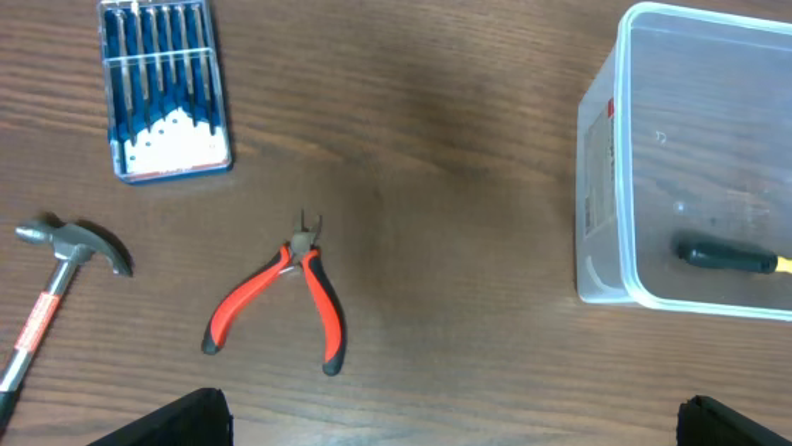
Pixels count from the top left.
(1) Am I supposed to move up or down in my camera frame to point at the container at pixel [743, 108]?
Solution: Up.
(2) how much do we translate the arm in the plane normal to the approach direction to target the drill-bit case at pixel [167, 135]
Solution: Left: 19.8 cm and up: 0.9 cm.
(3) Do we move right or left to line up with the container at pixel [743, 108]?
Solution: Right.
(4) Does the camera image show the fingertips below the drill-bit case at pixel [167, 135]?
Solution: Yes.
